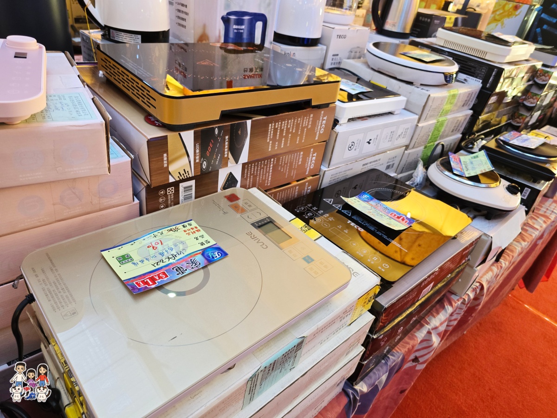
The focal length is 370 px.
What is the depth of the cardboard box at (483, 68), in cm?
135.3
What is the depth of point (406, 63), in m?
1.21
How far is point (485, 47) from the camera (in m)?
1.28
